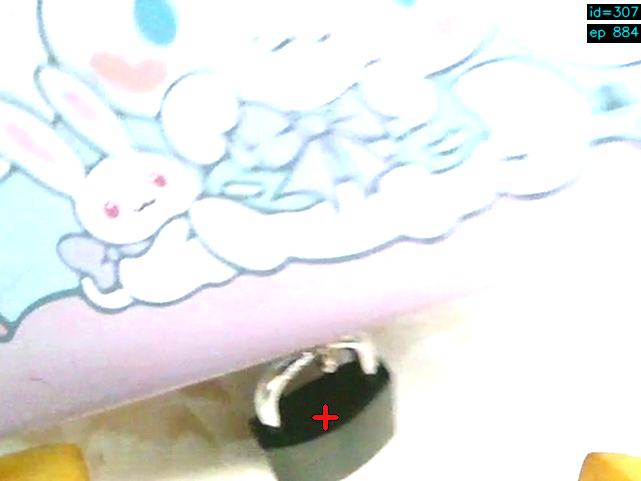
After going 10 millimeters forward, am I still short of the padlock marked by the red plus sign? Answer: Yes.
